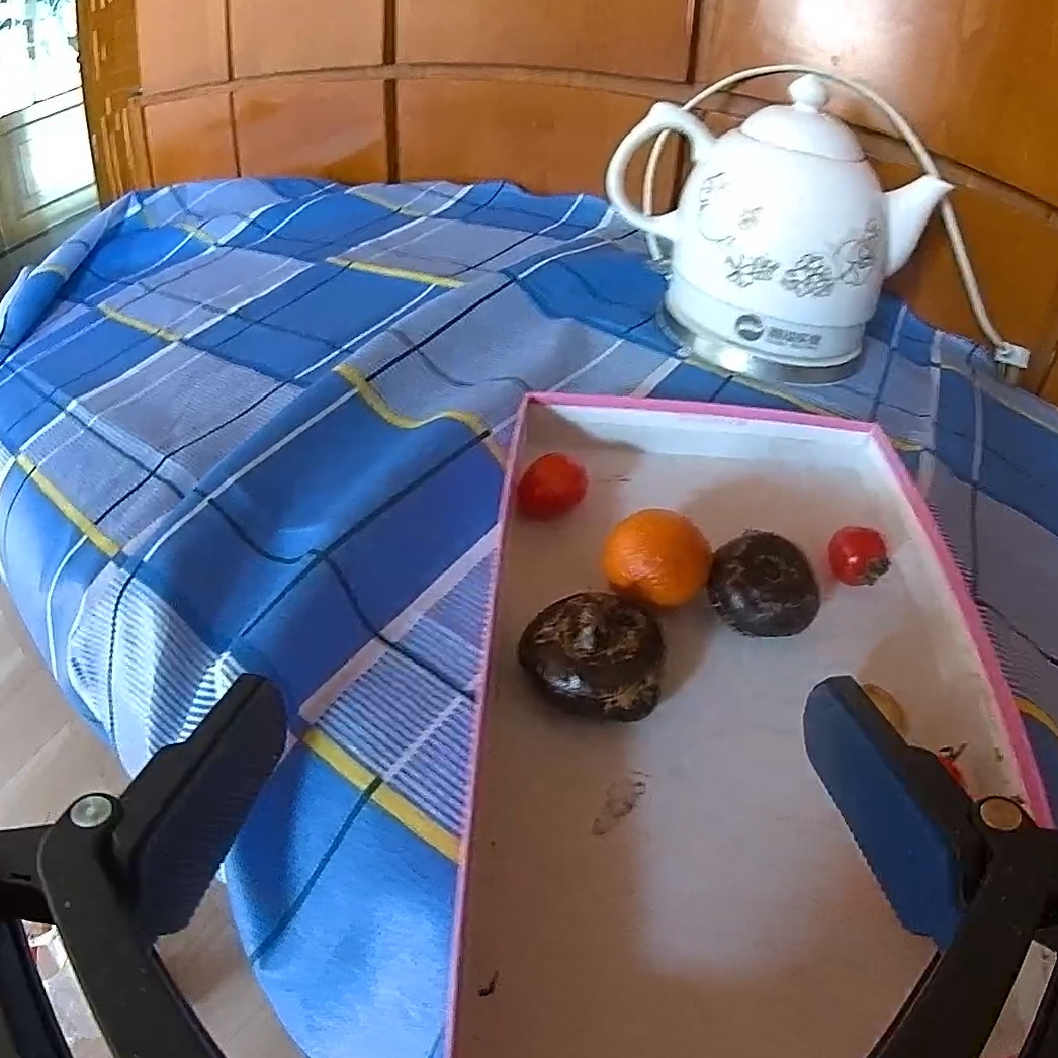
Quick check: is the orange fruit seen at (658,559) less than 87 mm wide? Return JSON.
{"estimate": true}
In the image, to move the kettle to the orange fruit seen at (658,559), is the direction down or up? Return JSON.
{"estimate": "down"}
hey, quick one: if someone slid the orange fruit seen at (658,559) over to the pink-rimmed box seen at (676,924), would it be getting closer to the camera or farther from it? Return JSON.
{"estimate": "closer"}
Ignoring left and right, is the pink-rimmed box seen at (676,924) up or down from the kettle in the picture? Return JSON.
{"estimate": "down"}
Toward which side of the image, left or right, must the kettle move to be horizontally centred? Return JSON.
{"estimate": "left"}
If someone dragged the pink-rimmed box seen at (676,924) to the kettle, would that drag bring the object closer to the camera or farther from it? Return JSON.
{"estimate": "farther"}
